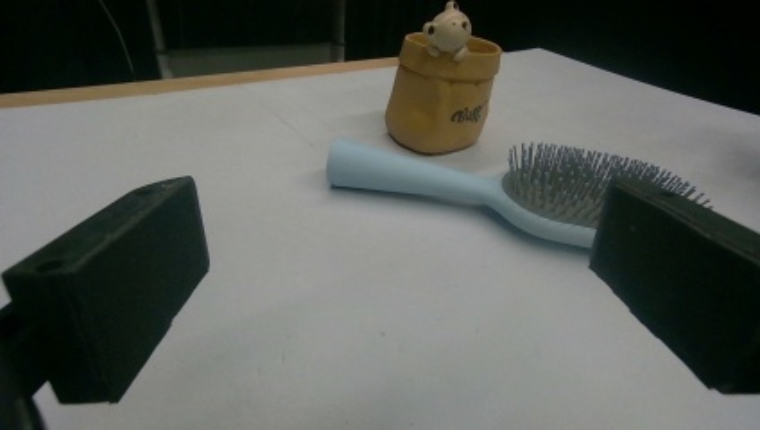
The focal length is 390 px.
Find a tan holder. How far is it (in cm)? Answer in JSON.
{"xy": [436, 111], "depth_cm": 28.5}
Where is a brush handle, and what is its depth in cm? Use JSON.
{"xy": [364, 167], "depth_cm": 24.2}
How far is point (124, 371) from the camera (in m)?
0.06
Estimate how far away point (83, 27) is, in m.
1.25
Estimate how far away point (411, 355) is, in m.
0.16
